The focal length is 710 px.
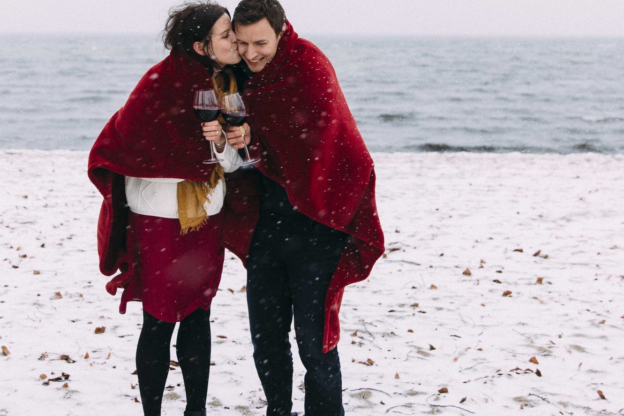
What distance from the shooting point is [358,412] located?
4.06 metres

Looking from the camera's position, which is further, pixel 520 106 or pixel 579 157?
pixel 520 106

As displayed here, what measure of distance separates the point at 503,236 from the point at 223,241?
210 inches

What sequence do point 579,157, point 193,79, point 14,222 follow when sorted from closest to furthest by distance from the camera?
point 193,79 → point 14,222 → point 579,157

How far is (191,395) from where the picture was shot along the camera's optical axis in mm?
3396

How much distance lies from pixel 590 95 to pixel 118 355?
122ft

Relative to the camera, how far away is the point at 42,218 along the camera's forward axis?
8422mm

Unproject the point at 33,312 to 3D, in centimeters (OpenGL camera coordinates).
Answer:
(-214, -79, -550)

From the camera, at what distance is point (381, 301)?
233 inches

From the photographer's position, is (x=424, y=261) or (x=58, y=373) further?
(x=424, y=261)

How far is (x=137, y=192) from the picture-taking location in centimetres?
308

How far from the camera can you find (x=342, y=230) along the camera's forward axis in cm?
309

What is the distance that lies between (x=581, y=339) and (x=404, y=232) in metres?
3.18

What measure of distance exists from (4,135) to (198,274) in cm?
2270

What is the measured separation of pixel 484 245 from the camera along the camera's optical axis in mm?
7641

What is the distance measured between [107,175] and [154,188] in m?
0.21

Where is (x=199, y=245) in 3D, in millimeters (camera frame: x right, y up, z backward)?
(-496, -164, -3142)

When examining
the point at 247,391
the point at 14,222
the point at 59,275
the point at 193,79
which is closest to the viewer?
the point at 193,79

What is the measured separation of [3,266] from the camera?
6.59 m

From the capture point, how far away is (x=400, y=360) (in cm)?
479

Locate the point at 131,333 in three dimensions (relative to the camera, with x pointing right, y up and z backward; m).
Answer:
(-1.29, -0.89, -5.14)

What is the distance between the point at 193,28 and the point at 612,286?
16.1 ft

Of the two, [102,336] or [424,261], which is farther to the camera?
[424,261]
